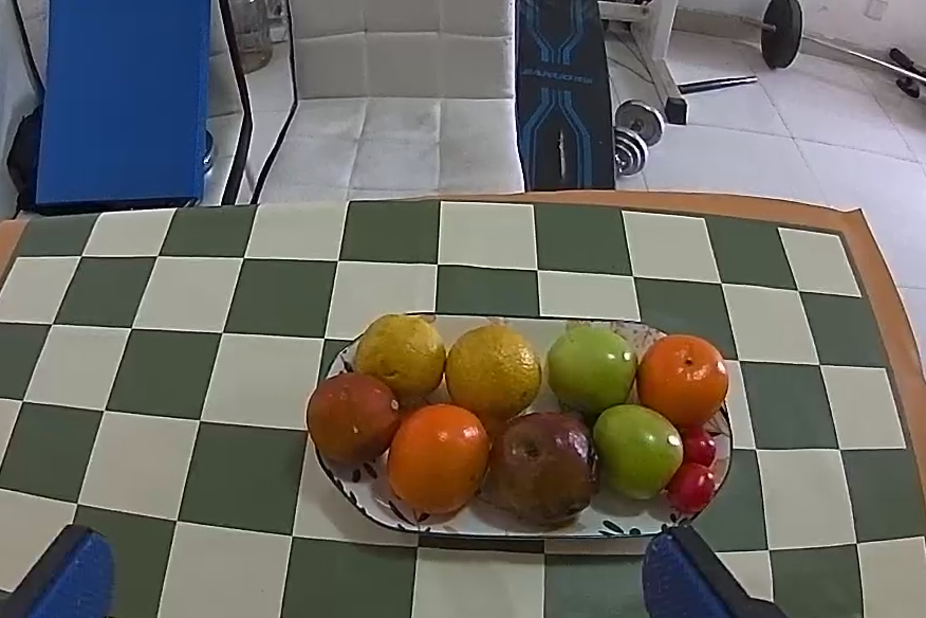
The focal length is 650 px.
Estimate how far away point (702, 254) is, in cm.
50.0
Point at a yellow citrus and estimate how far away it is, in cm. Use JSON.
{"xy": [492, 371], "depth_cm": 38.2}
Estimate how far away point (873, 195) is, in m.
1.519
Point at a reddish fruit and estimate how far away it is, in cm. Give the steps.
Position in the image: (353, 415)
Edges: (311, 439), (396, 396)
Size in the image = sqrt((396 - 311)**2 + (439 - 396)**2) = 95 px
Real size ~ 5.5 cm
Depth = focal length * real size / size in the image = 650 * 5.5 / 95 = 37.6 cm
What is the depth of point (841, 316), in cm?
45.5
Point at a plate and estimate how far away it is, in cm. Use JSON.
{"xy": [378, 509], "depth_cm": 37.5}
